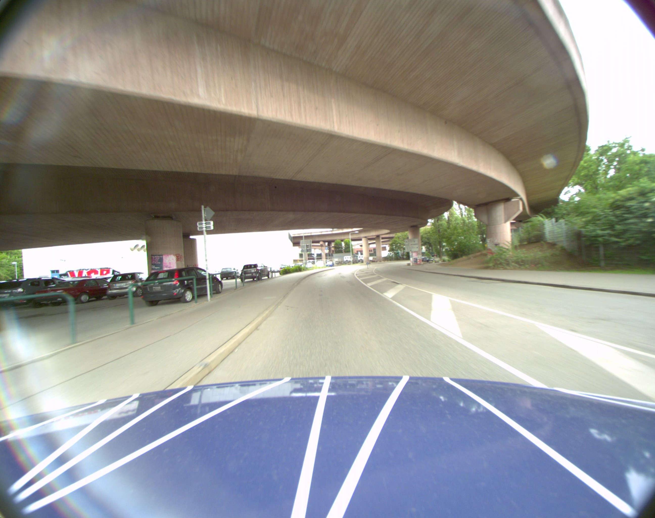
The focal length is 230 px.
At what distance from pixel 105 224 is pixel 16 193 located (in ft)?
12.1

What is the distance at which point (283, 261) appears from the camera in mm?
74468

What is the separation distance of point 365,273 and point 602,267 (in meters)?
17.8

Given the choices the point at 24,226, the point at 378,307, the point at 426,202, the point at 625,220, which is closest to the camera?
the point at 378,307

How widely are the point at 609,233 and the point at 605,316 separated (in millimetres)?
11745

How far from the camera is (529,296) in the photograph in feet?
28.7

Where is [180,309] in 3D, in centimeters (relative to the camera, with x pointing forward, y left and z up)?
(862, 554, -179)

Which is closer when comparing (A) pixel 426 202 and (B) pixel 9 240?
(B) pixel 9 240

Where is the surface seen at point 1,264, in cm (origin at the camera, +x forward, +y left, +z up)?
(4693, 6679, -66)

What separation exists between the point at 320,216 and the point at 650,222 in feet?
63.3

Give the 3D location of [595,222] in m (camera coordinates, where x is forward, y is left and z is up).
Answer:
(14.07, -16.31, 2.36)

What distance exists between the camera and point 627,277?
36.1 feet

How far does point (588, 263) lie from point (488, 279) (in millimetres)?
6210

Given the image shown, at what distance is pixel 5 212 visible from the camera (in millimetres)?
11700

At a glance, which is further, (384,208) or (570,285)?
(384,208)

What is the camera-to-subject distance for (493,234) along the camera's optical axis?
22850 mm

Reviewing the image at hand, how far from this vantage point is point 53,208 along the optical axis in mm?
12333

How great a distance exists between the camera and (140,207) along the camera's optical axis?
45.3 feet

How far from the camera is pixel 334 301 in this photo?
9211mm

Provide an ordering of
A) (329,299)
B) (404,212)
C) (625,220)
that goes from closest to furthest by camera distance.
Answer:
(329,299)
(625,220)
(404,212)

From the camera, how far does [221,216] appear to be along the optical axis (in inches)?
652

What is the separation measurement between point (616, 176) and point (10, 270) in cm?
10782

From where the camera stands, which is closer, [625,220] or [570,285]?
[570,285]
